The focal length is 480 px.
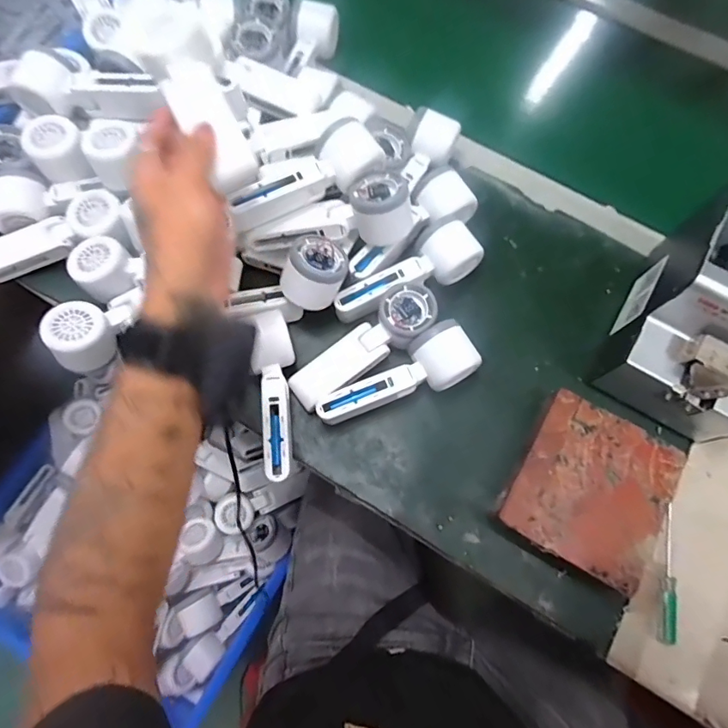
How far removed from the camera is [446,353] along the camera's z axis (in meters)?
0.468

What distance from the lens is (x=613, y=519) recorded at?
433 mm

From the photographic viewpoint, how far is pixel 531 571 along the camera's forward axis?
457mm

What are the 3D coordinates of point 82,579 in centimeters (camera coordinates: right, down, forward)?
(-17.7, 13.6, 30.4)

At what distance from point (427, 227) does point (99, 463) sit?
1.279 ft

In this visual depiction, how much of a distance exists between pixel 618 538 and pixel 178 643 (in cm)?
65.0

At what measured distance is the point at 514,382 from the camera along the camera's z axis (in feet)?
1.678

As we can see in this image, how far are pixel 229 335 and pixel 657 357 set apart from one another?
372 millimetres

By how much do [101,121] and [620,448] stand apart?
62.3 cm

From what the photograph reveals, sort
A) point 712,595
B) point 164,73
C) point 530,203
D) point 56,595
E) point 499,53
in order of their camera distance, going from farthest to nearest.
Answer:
1. point 499,53
2. point 530,203
3. point 712,595
4. point 164,73
5. point 56,595

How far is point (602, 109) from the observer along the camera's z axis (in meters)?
0.824

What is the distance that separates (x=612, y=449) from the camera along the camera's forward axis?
0.451 metres

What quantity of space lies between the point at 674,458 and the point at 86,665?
1.596 ft

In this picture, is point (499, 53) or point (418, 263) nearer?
point (418, 263)

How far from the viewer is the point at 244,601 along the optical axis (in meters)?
0.767

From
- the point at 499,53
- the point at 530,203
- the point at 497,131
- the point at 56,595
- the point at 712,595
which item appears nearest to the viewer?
the point at 56,595

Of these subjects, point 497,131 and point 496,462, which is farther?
point 497,131

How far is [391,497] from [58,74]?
0.535 meters

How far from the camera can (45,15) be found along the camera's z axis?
617mm

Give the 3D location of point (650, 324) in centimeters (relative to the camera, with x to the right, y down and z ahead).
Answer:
(26.3, -3.7, 44.4)

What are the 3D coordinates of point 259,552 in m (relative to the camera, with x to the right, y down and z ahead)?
(-0.154, 0.279, 0.715)

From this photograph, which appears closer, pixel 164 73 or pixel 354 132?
pixel 164 73

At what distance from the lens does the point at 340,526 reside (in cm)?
60.5
